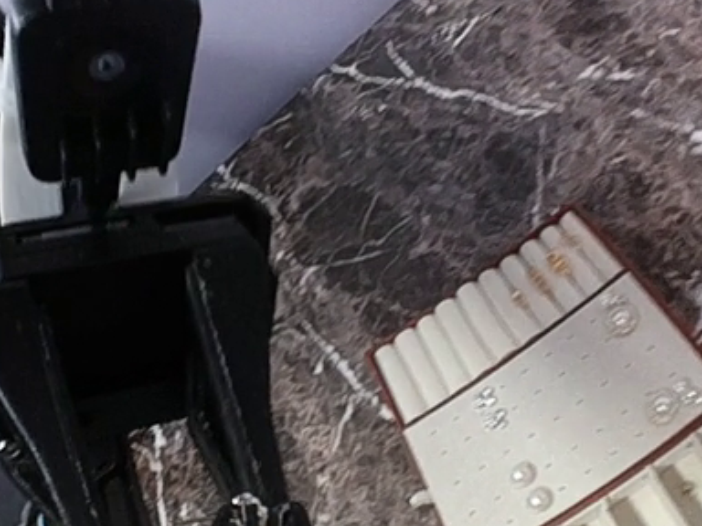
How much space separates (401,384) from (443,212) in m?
0.140

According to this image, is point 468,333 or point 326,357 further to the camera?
point 326,357

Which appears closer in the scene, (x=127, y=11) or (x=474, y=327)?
(x=127, y=11)

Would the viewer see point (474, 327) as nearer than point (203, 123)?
Yes

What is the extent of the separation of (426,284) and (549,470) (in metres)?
0.167

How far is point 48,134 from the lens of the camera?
0.117 meters

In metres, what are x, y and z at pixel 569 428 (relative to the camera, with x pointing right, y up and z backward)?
(0.107, -0.081, -0.288)

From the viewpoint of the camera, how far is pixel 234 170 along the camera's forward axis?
0.628m

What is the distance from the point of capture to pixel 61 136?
0.119 meters

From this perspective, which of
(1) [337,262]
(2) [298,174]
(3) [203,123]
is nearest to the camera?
(1) [337,262]

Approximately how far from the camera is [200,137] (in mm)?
663

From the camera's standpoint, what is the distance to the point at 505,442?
30.1 centimetres

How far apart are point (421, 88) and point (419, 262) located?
183mm

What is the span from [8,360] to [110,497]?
1.291 feet

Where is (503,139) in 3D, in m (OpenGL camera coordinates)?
(0.114, 0.089, -0.447)

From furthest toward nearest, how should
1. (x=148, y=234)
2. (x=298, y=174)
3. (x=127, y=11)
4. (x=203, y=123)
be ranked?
(x=203, y=123) > (x=298, y=174) > (x=148, y=234) > (x=127, y=11)

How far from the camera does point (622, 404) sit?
0.279 metres

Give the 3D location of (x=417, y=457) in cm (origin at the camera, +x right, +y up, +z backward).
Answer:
(3.7, -10.3, -32.2)

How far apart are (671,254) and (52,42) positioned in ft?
1.088

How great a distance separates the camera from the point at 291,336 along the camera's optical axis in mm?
456

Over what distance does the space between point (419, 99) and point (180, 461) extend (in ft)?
1.163

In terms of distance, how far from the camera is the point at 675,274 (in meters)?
0.321

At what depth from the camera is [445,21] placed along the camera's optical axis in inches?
22.50
